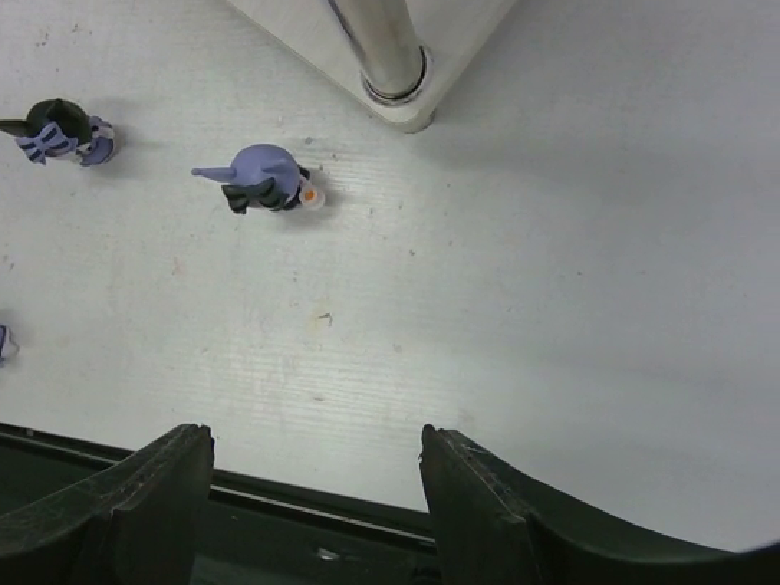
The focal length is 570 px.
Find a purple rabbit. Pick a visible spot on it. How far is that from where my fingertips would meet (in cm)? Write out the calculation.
Where the fingertips would meet: pixel (306, 404), depth ≈ 14.9 cm
Purple rabbit: pixel (265, 177), depth ≈ 27.9 cm
Ahead = object depth − fingertip depth = 27.9 − 14.9 = 13.0 cm
Right of the fingertips ≈ -2.3 cm
Down from the fingertips ≈ -9.5 cm
Total distance = √(ahead² + right² + down²) = √(13.0² + (-2.3)² + (-9.5)²) = 16.3 cm
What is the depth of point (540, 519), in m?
0.079
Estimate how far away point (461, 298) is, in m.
0.309
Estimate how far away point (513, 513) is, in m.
0.083
